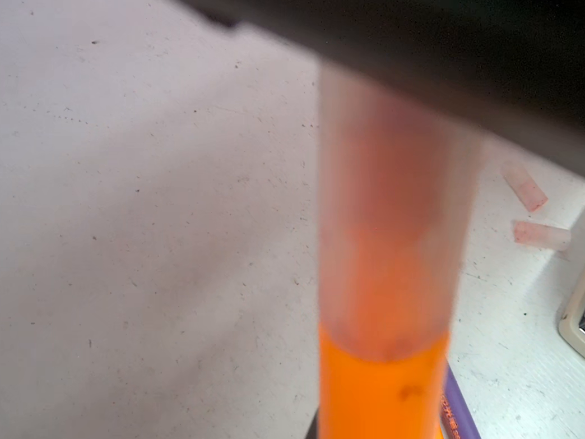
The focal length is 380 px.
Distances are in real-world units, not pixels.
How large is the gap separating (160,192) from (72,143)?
0.069 metres

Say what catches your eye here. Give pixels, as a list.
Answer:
- pen cap (389, 231)
- orange pen (375, 424)

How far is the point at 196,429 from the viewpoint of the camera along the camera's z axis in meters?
0.205

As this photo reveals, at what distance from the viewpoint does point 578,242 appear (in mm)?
247

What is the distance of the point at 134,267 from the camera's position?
0.243m

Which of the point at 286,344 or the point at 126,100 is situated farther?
the point at 126,100

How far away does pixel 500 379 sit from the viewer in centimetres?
20.9

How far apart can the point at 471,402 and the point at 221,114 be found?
250 millimetres

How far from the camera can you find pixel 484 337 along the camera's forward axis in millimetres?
220

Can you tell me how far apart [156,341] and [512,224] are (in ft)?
0.797

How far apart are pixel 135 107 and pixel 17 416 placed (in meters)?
0.187

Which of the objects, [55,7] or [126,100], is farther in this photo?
[55,7]

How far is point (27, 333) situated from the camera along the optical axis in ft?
0.748

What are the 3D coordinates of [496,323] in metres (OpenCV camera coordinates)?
(0.132, 0.063, 0.224)

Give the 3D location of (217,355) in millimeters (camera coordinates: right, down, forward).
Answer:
(-38, 70, 220)

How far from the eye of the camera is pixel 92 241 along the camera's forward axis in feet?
0.823

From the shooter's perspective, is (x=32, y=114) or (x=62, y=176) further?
(x=32, y=114)

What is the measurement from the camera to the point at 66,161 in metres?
0.276
